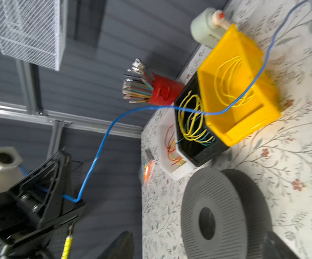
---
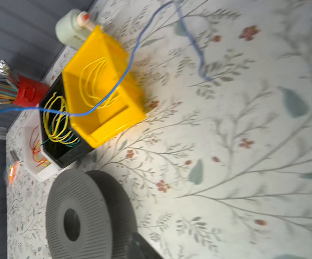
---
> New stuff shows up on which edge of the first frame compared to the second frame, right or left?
left
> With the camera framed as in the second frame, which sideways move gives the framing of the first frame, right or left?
left
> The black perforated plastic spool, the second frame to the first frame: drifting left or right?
right
